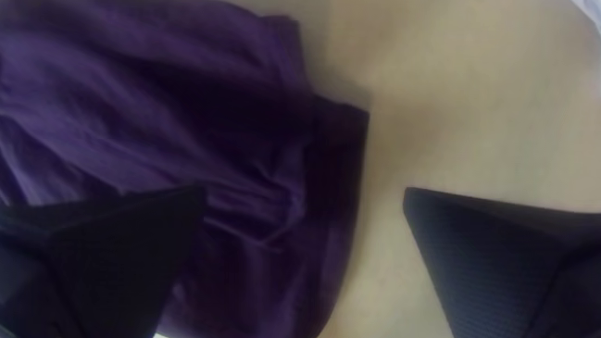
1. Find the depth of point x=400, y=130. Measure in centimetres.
Roughly 19.2 cm
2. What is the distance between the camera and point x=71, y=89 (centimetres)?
Roughly 19.3 cm
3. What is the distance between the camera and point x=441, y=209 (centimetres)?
Roughly 8.4 cm
